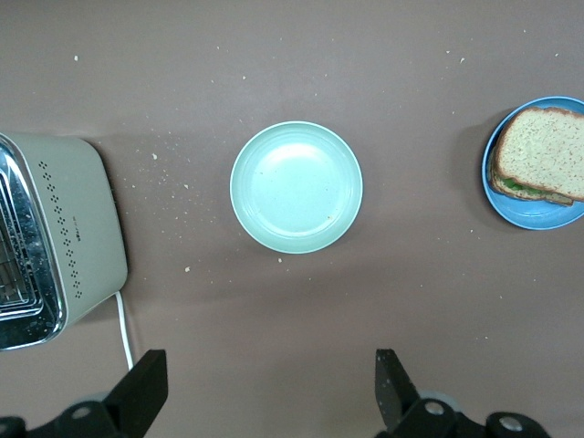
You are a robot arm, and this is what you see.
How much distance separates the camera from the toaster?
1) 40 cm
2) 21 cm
1)
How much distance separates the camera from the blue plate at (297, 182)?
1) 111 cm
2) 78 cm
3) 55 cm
3)
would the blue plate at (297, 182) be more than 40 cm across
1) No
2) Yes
1)
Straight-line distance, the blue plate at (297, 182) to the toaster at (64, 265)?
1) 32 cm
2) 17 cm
1)
